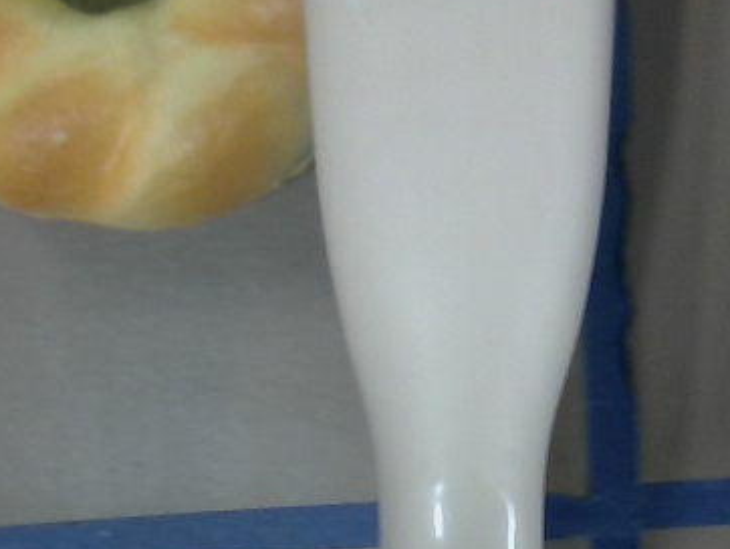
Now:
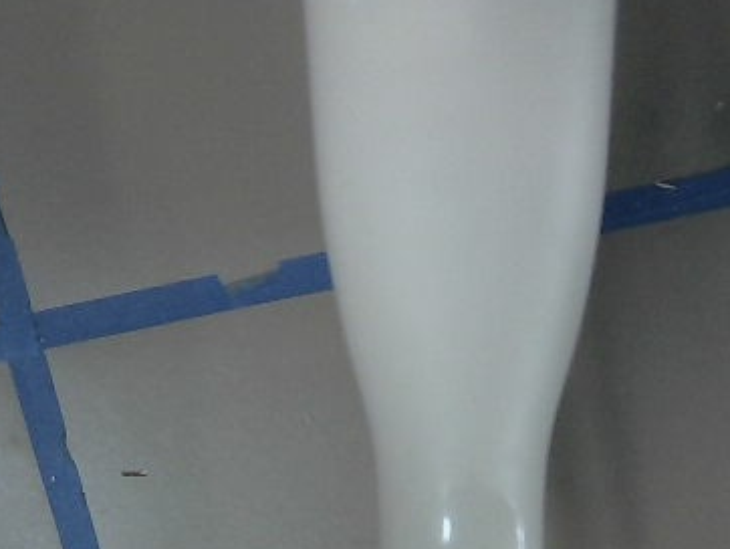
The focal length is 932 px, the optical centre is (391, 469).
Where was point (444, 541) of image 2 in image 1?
moved
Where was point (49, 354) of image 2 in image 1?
[645, 536]
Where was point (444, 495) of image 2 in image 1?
moved
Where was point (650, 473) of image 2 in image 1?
out of view
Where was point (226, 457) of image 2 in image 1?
out of view
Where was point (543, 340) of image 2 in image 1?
moved
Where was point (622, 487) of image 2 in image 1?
out of view
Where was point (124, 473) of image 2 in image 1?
out of view
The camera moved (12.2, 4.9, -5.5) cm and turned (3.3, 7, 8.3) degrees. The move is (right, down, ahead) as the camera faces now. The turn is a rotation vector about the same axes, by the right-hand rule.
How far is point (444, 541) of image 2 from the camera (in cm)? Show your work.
Match in image 1: it moved, so can't triangulate
Depth by eye ≈ 12.3 cm
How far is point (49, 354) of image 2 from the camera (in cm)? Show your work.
Match in image 1: (645, 536)
Lens distortion: small
Corrected for the turn = (645, 536) rotated by (-3.3, -7, -8.3) degrees = (538, 559)
Shift in x = 538 - 49 = 489 px
Pixels from centre = 538 - 391 = 147 px
Depth = (focal length × move right - pixels from centre × move ahead) / shift = (932 × 12.2 - 147 × (-5.5)) / 489 = (11370.4 - (-808.5)) / 489 = 12178.9 / 489 = 24.9 cm
